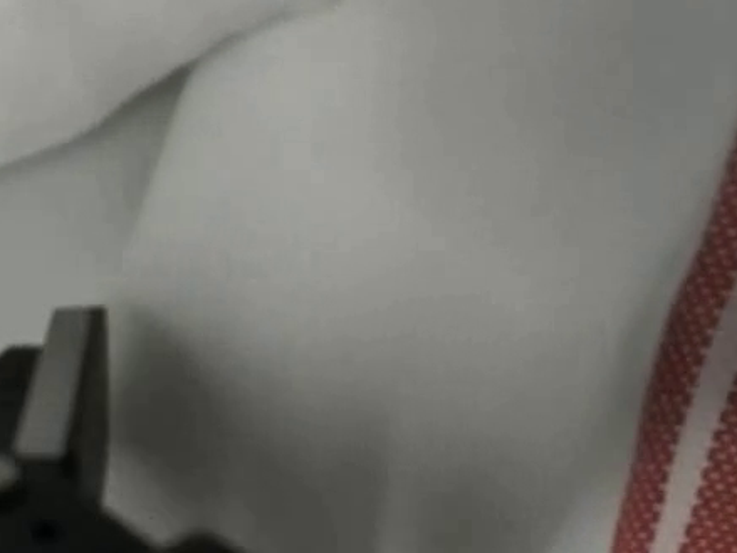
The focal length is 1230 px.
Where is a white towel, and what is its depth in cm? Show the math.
Location: (439, 179)
Opposite edges: (171, 126), (664, 313)
Size in pixels = sqrt((664 - 171)**2 + (313 - 126)**2) = 527 px
Physical size ~ 6.4 cm
Depth = focal length * physical size / size in pixels = 1230 * 6.4 / 527 = 14.9 cm
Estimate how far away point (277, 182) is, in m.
0.148
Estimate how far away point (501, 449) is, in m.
0.148
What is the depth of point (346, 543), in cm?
15.4
